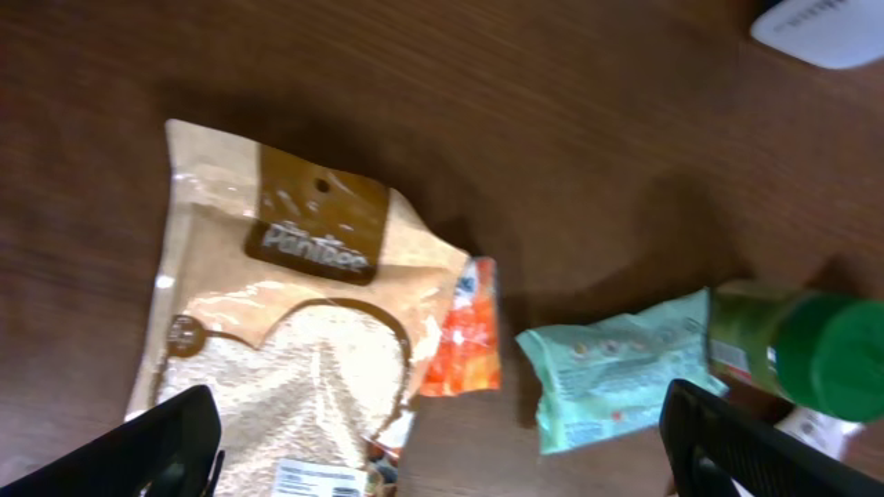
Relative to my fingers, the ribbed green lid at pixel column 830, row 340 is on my right.
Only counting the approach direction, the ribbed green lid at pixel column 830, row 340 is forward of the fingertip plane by 4.6 in.
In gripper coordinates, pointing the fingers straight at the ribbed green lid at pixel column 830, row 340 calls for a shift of 8.0 in to the right and 2.8 in down.
